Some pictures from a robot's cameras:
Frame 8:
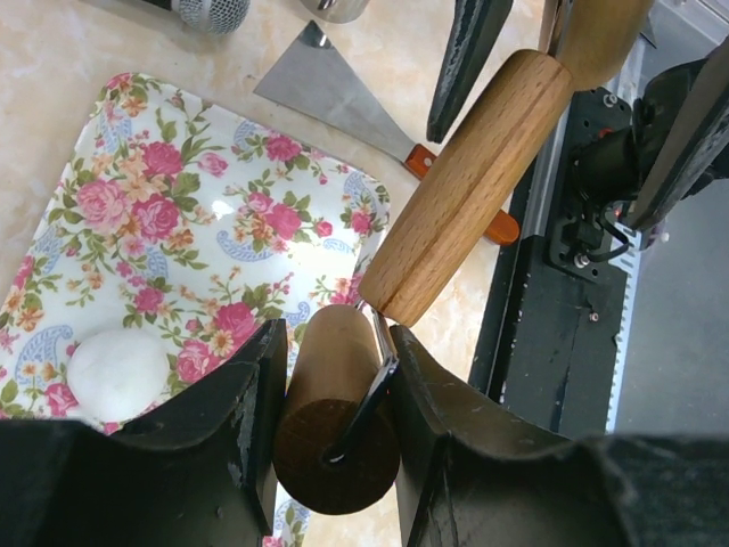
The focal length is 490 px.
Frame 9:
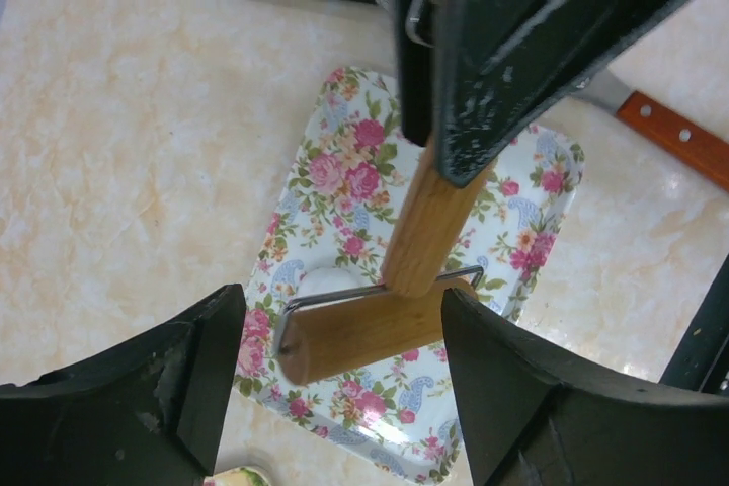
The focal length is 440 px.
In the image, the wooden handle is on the right.
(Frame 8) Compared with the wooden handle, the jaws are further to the left in the image.
